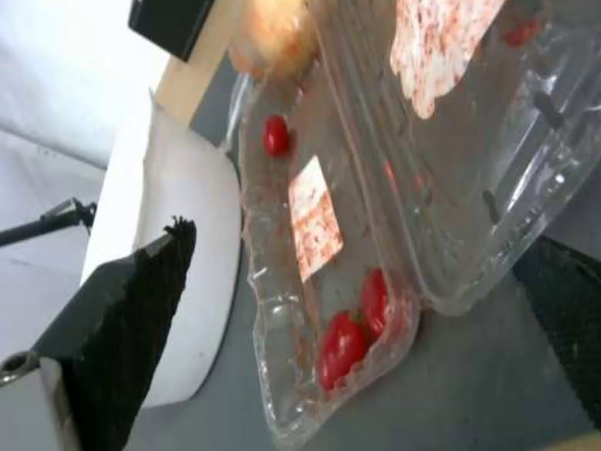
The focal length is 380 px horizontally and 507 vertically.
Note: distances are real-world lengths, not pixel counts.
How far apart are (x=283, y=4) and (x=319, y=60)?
0.040 meters

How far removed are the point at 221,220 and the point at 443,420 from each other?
225 mm

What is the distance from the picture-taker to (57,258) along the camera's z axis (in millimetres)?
1207

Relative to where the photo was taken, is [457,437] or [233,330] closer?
[457,437]

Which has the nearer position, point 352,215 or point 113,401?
point 113,401

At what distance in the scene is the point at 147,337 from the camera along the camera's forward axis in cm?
9.9

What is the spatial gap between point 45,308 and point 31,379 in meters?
1.323

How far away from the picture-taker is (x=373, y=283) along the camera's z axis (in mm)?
189

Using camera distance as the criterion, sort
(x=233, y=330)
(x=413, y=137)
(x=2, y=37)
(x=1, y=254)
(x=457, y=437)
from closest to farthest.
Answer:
(x=457, y=437) < (x=413, y=137) < (x=233, y=330) < (x=2, y=37) < (x=1, y=254)

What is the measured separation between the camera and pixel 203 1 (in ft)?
1.984

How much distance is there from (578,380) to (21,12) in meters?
0.970

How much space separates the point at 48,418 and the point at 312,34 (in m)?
0.261

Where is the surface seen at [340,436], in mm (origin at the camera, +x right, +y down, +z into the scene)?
(22, 85, 198)

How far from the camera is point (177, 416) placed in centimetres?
36.0

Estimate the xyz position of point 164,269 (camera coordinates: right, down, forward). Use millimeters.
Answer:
(-39, 9, 109)

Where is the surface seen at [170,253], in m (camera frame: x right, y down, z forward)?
(-0.038, 0.006, 0.114)

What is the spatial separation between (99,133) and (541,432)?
3.491 ft

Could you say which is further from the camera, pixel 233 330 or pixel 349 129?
pixel 233 330

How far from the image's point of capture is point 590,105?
0.414 ft

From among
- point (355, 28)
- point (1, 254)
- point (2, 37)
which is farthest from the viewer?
point (1, 254)

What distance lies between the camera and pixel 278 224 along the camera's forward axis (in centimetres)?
26.7

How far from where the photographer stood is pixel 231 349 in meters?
0.308

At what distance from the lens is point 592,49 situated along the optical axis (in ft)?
0.420
